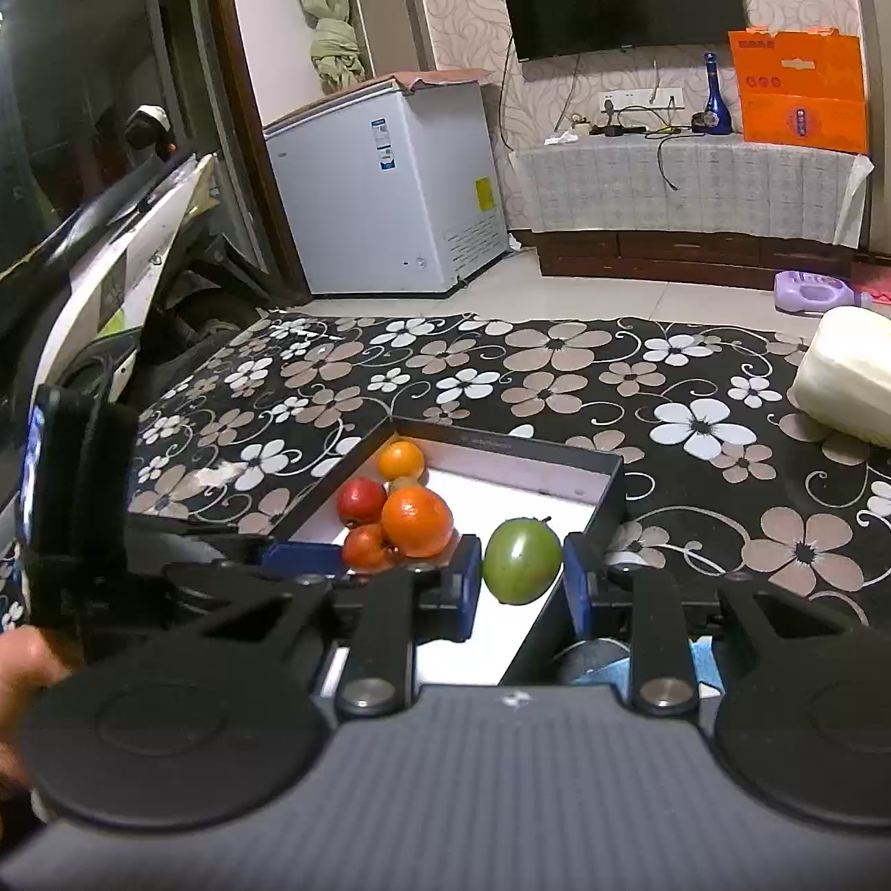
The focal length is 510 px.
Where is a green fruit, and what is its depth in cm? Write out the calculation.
Position in the image: (522, 559)
Edges: (522, 517), (522, 604)
Span in the image = 604 - 517 = 87 px
True span ~ 2.5 cm
Distance from the camera = focal length * true span / span in the image = 510 * 2.5 / 87 = 14.7 cm
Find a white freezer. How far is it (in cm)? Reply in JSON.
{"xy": [387, 199], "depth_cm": 173.7}
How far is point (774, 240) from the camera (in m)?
1.419
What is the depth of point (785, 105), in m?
1.158
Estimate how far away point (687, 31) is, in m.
1.385
